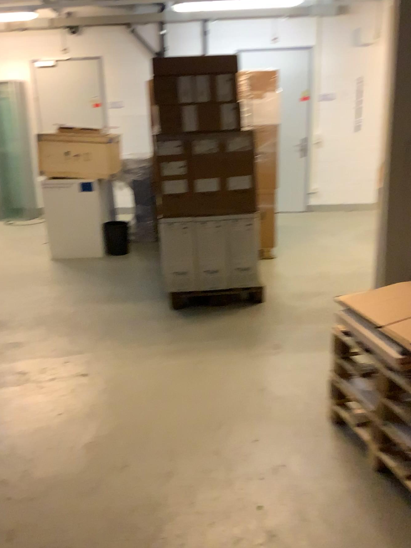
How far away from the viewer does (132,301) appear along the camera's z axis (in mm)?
4223

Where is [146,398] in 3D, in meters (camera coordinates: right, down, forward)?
(-0.33, 0.70, 2.80)

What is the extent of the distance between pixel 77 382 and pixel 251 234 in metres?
1.75

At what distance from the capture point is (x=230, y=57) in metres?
3.53

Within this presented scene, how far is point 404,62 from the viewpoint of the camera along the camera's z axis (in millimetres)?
2755

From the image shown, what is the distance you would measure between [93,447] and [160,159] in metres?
2.14

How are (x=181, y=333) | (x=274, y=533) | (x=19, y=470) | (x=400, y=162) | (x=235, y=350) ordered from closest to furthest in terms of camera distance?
1. (x=274, y=533)
2. (x=19, y=470)
3. (x=400, y=162)
4. (x=235, y=350)
5. (x=181, y=333)

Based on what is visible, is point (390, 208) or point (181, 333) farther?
point (181, 333)

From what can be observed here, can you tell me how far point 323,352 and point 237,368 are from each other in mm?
602

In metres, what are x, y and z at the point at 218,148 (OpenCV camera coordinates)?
(0.10, -0.95, 3.70)

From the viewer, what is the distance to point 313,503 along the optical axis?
201cm

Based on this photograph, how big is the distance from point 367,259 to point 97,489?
358 cm

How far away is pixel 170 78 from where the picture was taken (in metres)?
3.51

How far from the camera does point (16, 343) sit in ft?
11.6

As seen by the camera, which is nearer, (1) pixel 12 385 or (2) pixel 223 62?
(1) pixel 12 385

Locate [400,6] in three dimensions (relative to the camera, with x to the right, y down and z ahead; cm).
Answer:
(109, -150, 274)

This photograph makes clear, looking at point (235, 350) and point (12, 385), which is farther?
point (235, 350)

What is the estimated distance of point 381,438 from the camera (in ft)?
7.09

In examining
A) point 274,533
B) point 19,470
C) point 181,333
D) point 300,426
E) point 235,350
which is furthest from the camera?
point 181,333

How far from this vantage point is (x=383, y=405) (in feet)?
7.10

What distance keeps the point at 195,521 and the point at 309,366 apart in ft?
4.47

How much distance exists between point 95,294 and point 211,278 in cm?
114

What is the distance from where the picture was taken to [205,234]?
12.7 feet
